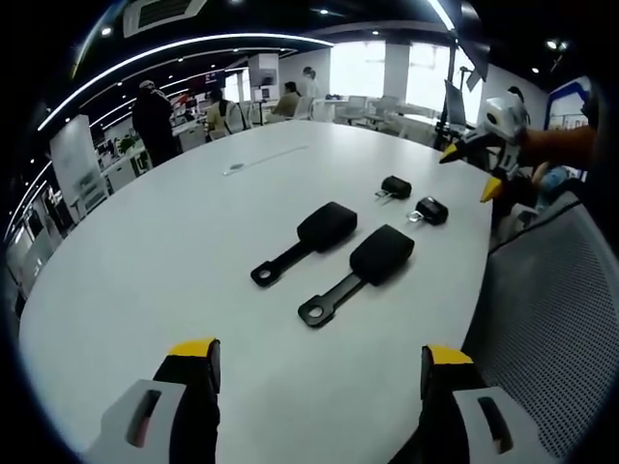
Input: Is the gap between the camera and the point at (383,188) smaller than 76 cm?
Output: Yes
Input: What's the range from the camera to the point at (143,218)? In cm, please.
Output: Roughly 33.6 cm
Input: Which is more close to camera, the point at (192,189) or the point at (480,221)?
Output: The point at (480,221)
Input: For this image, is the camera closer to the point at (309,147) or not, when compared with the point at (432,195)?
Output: No
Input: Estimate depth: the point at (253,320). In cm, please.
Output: Roughly 19.3 cm
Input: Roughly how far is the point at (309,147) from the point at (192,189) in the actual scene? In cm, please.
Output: Roughly 36.5 cm
